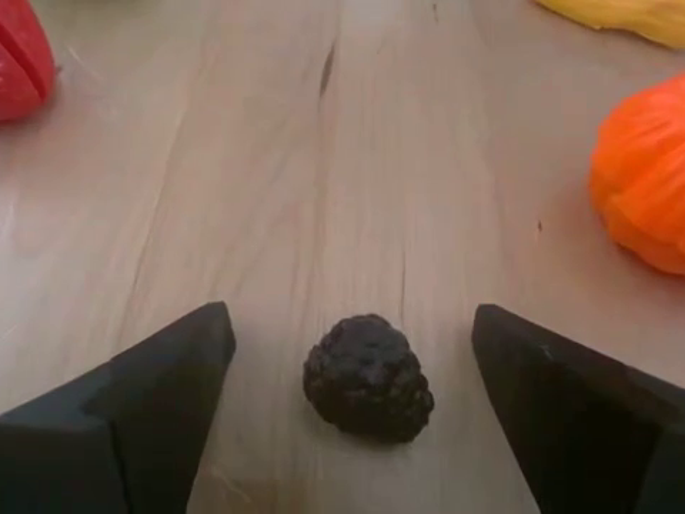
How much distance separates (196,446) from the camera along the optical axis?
3.36 inches

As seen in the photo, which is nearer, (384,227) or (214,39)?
(384,227)

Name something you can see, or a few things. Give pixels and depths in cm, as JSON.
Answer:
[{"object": "dark berry", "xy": [368, 377], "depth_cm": 9.1}]

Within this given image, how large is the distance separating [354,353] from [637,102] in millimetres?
95

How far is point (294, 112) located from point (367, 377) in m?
0.09

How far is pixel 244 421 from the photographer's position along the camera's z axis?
0.10 m

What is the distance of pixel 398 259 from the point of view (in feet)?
0.41

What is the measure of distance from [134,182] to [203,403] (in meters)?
0.07

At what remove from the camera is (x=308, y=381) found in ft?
0.32

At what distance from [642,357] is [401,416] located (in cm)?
6.6

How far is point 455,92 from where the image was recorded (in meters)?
0.16

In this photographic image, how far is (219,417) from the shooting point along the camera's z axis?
0.10m

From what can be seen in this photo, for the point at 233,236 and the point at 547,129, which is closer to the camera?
the point at 233,236

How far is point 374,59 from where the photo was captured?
164mm

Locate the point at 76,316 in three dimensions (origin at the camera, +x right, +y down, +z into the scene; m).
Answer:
(-0.064, 0.014, 0.108)

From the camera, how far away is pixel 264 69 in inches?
6.16

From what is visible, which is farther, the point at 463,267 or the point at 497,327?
the point at 463,267

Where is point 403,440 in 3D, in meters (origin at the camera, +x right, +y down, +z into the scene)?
(0.013, 0.038, 0.098)
